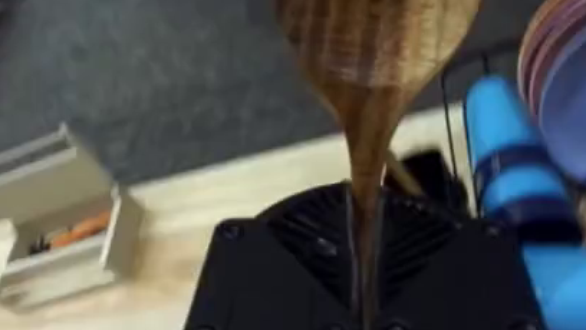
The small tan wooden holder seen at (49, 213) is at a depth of 0.80 m.
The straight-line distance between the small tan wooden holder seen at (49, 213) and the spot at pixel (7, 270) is 0.09 m.
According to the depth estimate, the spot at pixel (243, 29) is 2.62 m from the camera.
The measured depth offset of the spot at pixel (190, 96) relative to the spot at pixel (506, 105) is 2.02 m.
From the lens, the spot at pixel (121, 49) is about 3.08 m away.
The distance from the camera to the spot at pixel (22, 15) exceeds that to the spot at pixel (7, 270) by 3.28 m.
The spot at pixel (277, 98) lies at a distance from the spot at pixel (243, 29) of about 0.61 m.
